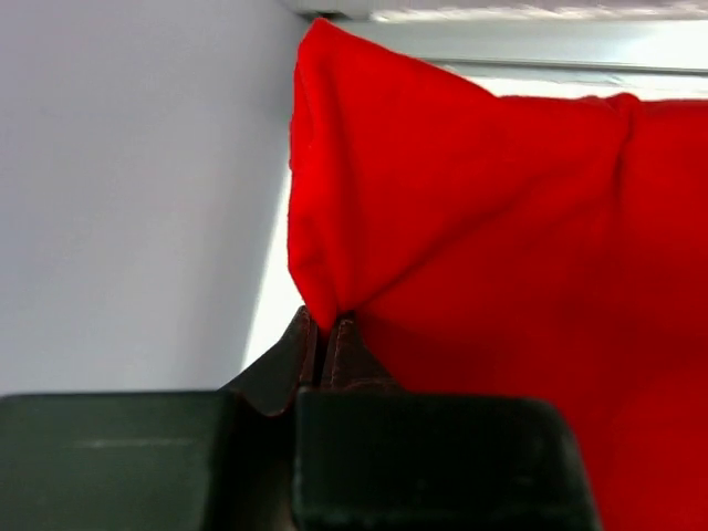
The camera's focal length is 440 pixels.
Question: Is the surface at (108, 236) nearer the camera than the surface at (224, 332), or is it the reverse?
Answer: surface at (108, 236)

Question: Estimate the extra distance from the camera to the surface at (665, 37) compared with the surface at (384, 80). Give it in cm.
Answer: 2.9

Question: Any idea how far the surface at (108, 236) is from the surface at (31, 103)? Give it in cm.
Answer: 7.4

Question: What is the distance between the camera and the surface at (195, 248)? Give it in cm.
Answer: 28.9

Question: Which of these two is further from the camera: the surface at (422, 218), the surface at (31, 103)?
Answer: surface at (31, 103)

Question: Tell me the distance between the surface at (195, 248) and the surface at (384, 80). Give it in cm.
Answer: 18.7

Question: Between the surface at (224, 332) and the surface at (422, 218), what's the distance? Give it in cm.
Answer: 21.2

